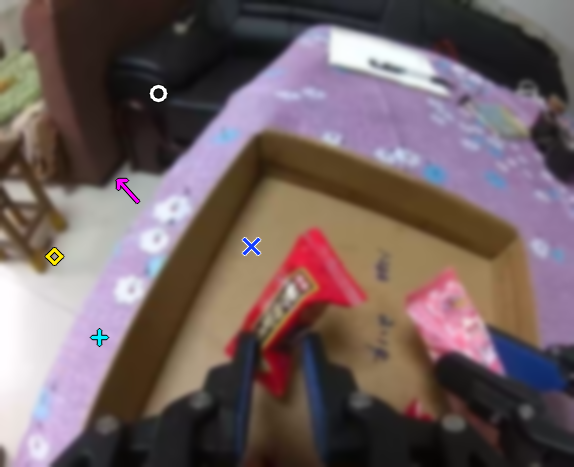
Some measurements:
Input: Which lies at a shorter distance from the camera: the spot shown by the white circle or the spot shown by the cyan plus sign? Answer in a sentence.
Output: From the camera's viewpoint, the closer of the spot shown by the white circle and the spot shown by the cyan plus sign is the spot shown by the cyan plus sign.
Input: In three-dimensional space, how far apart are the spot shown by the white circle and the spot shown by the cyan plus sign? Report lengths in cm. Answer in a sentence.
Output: As the crow flies, the spot shown by the white circle to the spot shown by the cyan plus sign is 106.4 cm.
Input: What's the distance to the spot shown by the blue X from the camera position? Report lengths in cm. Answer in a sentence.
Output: Relative to the camera, the spot shown by the blue X sits at a depth of 18.0 cm.
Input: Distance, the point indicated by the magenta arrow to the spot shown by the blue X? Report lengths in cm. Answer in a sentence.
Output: The distance separating the point indicated by the magenta arrow and the spot shown by the blue X is roughly 131.4 cm.
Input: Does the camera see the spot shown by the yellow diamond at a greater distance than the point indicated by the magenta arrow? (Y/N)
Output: N
